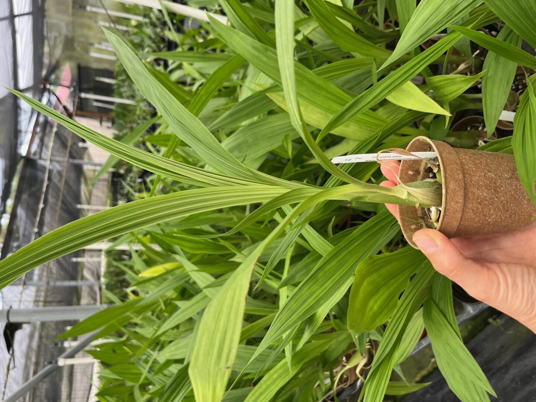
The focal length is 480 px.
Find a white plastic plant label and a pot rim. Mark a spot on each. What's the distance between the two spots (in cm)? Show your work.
White plastic plant label: pixel (382, 157), depth ≈ 35.9 cm
Pot rim: pixel (447, 188), depth ≈ 33.3 cm
Gap in the image plane ≈ 4.6 cm
Depth gap = 35.9 − 33.3 = 2.6 cm
Straight-line distance = √(gap in the image plane² + depth gap²) = √(4.6² + 2.6²) = 5.3 cm
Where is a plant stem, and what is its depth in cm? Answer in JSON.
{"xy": [398, 194], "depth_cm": 35.6}
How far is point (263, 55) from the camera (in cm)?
39.4
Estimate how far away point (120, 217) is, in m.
0.282
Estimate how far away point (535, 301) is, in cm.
39.7
